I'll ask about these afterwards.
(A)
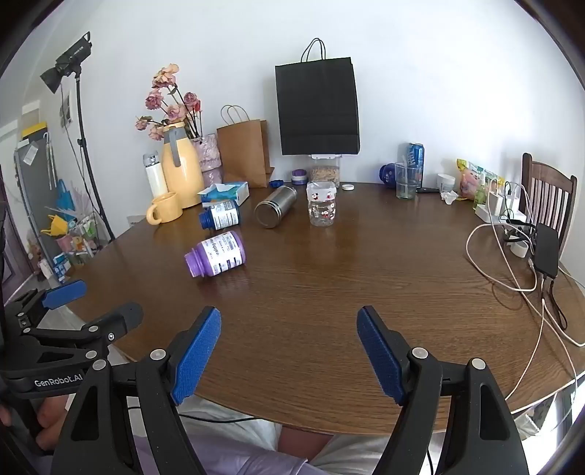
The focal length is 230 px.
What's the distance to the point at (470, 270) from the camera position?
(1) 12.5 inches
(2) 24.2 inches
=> (1)
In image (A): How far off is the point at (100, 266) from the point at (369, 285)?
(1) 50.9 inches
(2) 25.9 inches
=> (2)
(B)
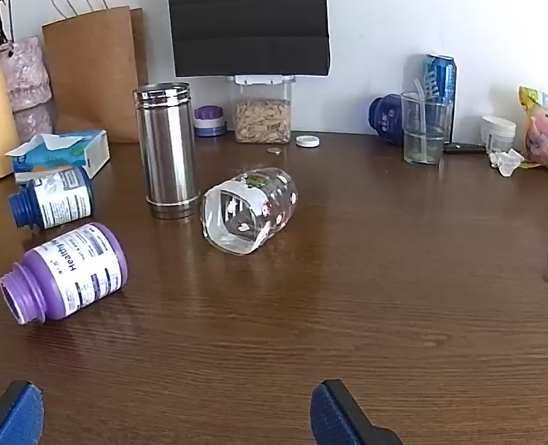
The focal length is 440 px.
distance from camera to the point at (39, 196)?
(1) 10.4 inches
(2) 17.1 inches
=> (2)
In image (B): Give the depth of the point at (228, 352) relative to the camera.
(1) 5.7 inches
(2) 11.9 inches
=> (2)
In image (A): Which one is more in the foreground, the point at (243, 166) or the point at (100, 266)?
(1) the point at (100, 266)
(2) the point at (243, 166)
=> (1)
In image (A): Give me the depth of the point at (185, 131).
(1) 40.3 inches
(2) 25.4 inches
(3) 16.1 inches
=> (2)
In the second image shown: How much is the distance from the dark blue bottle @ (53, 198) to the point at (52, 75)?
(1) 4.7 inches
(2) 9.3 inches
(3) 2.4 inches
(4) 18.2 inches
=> (4)
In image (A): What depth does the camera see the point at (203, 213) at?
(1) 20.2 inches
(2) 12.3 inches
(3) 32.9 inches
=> (1)
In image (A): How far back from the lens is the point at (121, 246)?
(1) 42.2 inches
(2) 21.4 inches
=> (2)
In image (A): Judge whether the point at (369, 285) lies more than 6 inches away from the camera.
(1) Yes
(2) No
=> (1)
